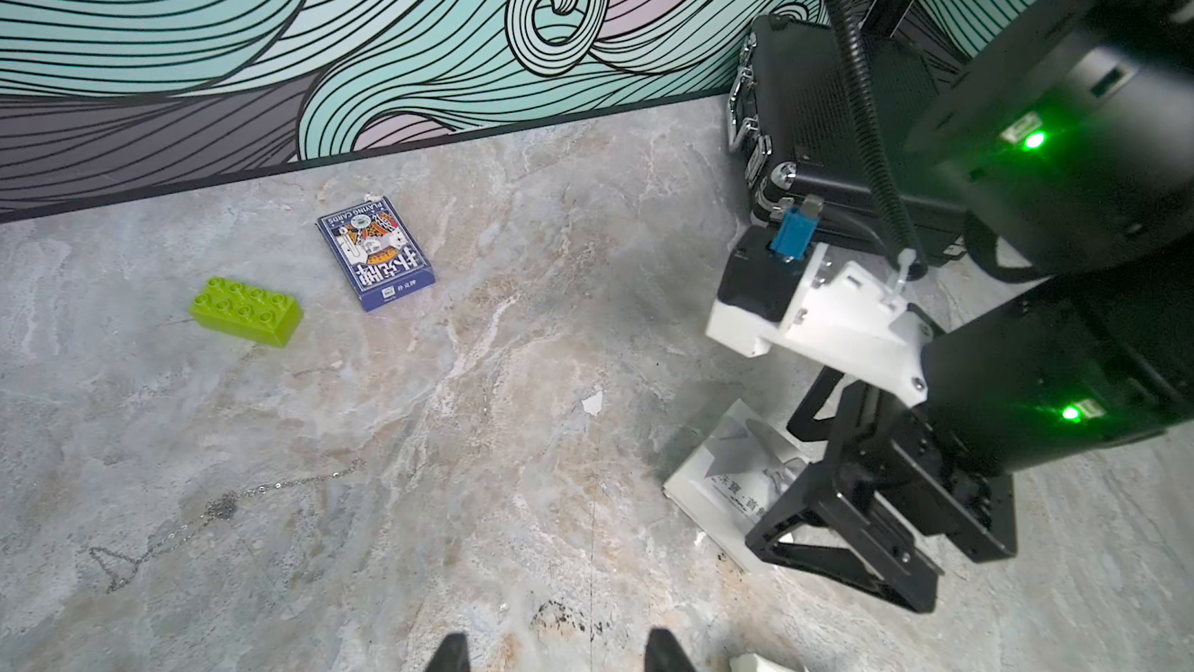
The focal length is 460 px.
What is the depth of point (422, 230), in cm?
41.3
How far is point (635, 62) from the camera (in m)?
0.546
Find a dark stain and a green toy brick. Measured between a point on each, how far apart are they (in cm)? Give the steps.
Dark stain: pixel (563, 616), depth ≈ 27.4 cm
Green toy brick: pixel (247, 310), depth ≈ 33.0 cm
Gap in the image plane ≈ 28.7 cm
Depth gap = 33.0 - 27.4 = 5.6 cm
Total distance = sqrt(gap in the image plane^2 + depth gap^2) = sqrt(28.7^2 + 5.6^2) = 29.2 cm
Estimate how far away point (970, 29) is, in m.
0.558
